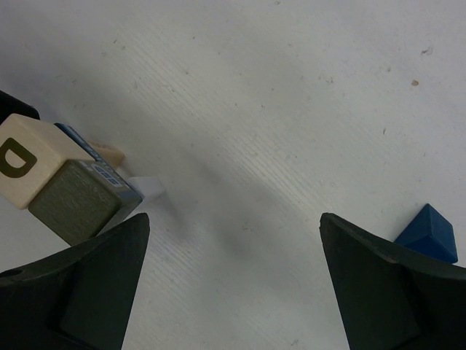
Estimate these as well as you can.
Input: If a sonar at the camera pinged, whose echo would come back last, the cube at (34, 149) or the blue block at (429, 236)?
Output: the blue block
Input: If the two objects were slid sideways until they lined up along the camera's line of sight, which would block the other from view, the cube at (34, 149) or the blue block at (429, 236)?
Output: the cube
Input: When passing the blue block at (429, 236) over to the cube at (34, 149), does the object travel leftward in the photo?
Output: yes
Input: If the blue block at (429, 236) and the cube at (34, 149) swapped places, which way would the cube at (34, 149) have to move across the image, right or left?
Output: right
Input: If this image loads line by line from the top down, which of the cube at (34, 149) or the blue block at (429, 236) appears on screen first?
Output: the cube
